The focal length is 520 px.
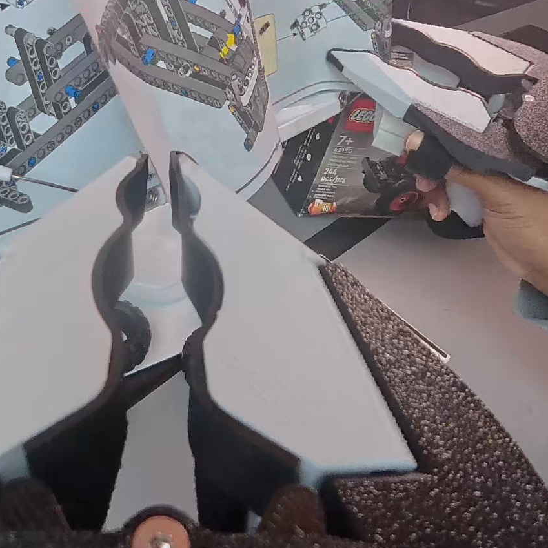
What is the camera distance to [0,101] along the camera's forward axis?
180 mm

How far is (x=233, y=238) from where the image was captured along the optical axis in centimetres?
10.3

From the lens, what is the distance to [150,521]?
5.8 centimetres

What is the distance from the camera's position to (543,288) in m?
0.370
